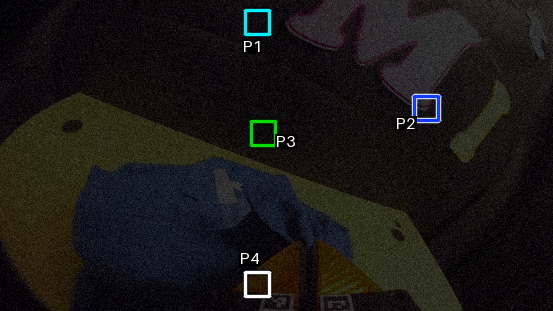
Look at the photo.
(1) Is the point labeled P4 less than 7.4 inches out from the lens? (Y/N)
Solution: Y
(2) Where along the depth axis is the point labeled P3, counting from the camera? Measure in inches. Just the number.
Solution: 16.6
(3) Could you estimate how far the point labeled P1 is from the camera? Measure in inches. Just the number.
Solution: 11.5
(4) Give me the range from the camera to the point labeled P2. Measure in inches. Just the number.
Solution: 14.2
